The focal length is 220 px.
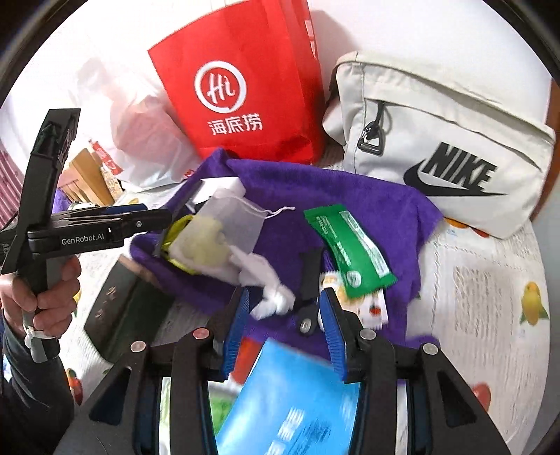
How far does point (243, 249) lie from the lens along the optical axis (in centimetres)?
24.4

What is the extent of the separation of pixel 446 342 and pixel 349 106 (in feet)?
0.93

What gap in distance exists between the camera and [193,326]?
0.21m

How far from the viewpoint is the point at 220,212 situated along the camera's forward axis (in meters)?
0.24

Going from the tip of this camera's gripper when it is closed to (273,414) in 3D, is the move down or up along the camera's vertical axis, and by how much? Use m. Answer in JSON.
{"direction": "down", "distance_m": 0.077}

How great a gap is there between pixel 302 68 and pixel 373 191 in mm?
181

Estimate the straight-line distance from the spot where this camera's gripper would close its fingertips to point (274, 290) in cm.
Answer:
6.3

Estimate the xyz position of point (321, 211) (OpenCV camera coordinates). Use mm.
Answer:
(44, -32, 258)

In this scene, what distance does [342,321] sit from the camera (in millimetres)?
91

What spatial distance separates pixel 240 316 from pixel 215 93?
29.6cm

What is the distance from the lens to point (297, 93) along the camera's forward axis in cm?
22.6

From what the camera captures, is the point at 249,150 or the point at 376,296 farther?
the point at 249,150

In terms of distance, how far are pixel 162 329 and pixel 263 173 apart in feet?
0.83

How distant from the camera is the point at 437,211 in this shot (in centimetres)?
19.4

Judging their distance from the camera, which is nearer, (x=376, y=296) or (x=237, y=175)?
(x=376, y=296)

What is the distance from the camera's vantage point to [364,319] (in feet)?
0.56

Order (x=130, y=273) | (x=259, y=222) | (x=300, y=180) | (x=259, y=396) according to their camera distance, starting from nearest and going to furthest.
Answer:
(x=259, y=396)
(x=130, y=273)
(x=259, y=222)
(x=300, y=180)

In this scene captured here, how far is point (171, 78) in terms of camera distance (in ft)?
0.76

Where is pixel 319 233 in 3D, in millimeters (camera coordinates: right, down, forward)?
(38, -5, 238)

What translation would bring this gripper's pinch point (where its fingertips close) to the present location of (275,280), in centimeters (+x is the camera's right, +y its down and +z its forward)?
(-1.0, 0.4, 7.5)

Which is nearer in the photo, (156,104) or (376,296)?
(376,296)

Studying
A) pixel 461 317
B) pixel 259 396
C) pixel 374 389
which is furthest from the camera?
pixel 461 317

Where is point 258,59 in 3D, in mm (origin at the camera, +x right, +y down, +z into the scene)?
(-32, -216, 193)

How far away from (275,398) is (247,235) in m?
0.18

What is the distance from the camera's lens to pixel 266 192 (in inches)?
12.03

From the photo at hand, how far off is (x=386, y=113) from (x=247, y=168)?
0.690 feet

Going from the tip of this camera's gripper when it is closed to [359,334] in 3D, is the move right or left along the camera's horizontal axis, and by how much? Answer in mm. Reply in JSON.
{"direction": "right", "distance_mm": 29}
